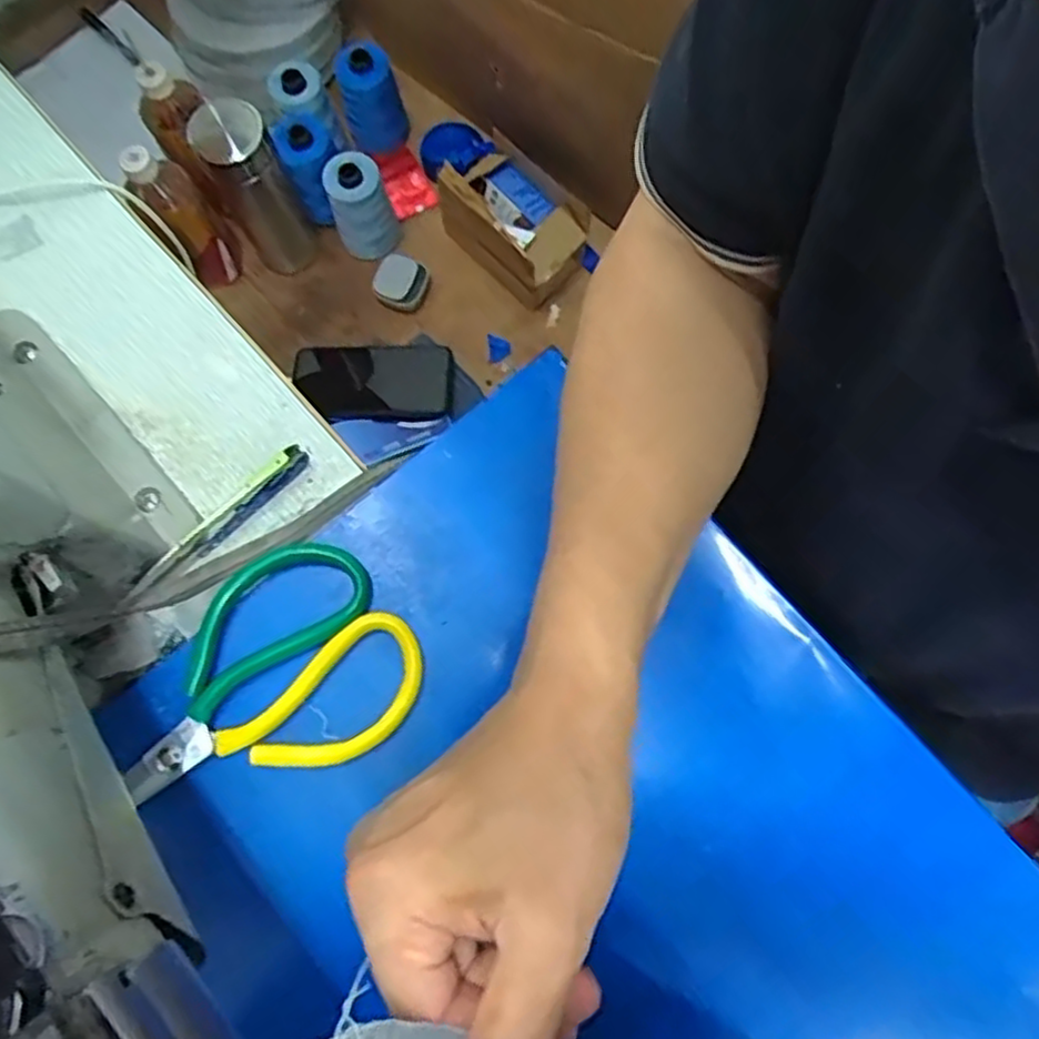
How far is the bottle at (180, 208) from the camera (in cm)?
82.8
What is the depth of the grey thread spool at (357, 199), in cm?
85.8
